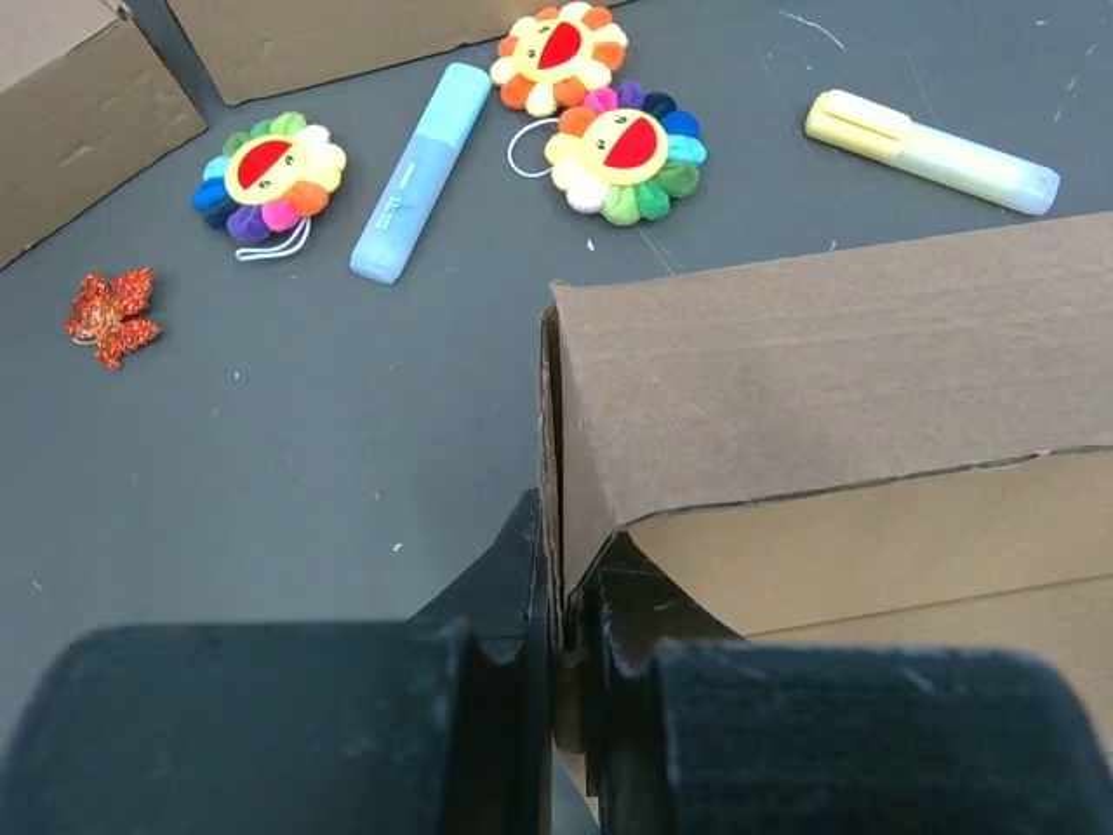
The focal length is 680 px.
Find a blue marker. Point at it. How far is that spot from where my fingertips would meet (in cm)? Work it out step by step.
Where the fingertips would meet: at (569, 506), depth ≈ 14.9 cm
Blue marker: at (395, 225), depth ≈ 30.5 cm
Ahead = object depth - fingertip depth = 30.5 - 14.9 = 15.6 cm
Right of the fingertips ≈ -7.7 cm
Down from the fingertips ≈ -10.6 cm
Total distance = sqrt(ahead^2 + right^2 + down^2) = sqrt(15.6^2 + (-7.7)^2 + (-10.6)^2) = 20.4 cm
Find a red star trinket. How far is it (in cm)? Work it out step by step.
Location: (101, 322)
Edge pixels: (108, 282), (116, 369)
Apparent span = sqrt((116 - 108)^2 + (369 - 282)^2) = 87 px
Real span ≈ 4.0 cm
Depth = focal length * real span / apparent span = 680 * 4.0 / 87 = 31.3 cm
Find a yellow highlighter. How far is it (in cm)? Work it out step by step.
Location: (853, 122)
Edge pixels: (811, 108), (1055, 199)
Apparent span = sqrt((1055 - 811)^2 + (199 - 108)^2) = 260 px
Real span ≈ 12.0 cm
Depth = focal length * real span / apparent span = 680 * 12.0 / 260 = 31.4 cm
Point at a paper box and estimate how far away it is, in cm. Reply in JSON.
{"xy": [853, 444], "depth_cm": 9.4}
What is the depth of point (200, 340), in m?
0.30
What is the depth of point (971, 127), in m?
0.34
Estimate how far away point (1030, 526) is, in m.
0.21
